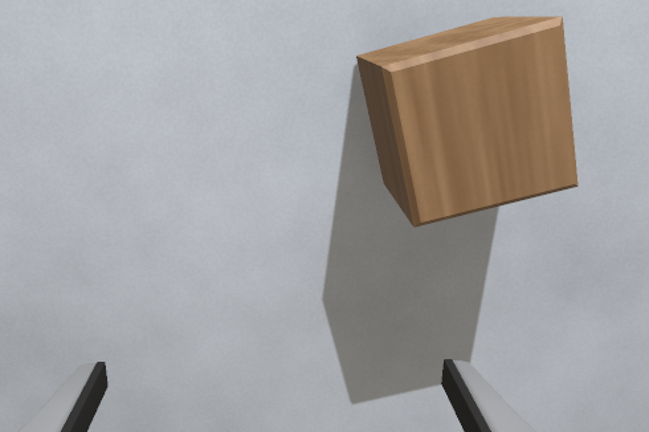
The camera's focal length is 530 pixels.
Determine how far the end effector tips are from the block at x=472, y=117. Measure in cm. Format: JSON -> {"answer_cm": 6.4}
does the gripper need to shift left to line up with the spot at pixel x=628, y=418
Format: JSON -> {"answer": false}
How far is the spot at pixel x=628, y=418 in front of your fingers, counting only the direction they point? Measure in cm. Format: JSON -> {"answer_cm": 5.8}
